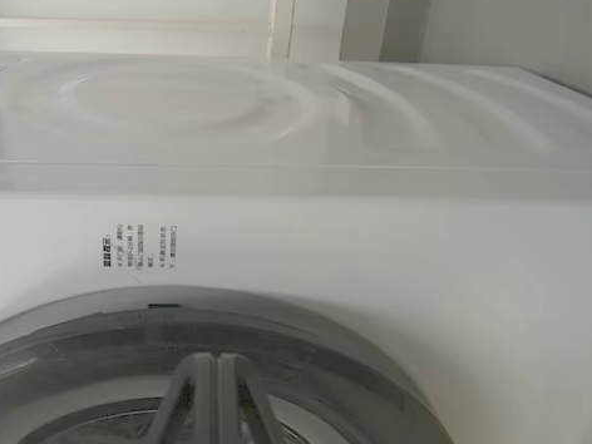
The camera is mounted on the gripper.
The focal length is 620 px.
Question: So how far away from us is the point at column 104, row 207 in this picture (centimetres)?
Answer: About 35.0 centimetres from the camera.

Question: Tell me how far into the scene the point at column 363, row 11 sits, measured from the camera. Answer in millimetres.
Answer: It's about 1120 millimetres away.

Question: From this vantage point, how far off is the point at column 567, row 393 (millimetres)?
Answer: The camera is 469 millimetres from the point at column 567, row 393.

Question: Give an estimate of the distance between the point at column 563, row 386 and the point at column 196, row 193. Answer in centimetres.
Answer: Roughly 30.6 centimetres in a straight line.

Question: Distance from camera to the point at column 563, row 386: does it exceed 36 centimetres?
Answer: Yes.

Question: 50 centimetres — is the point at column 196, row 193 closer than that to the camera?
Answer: Yes.

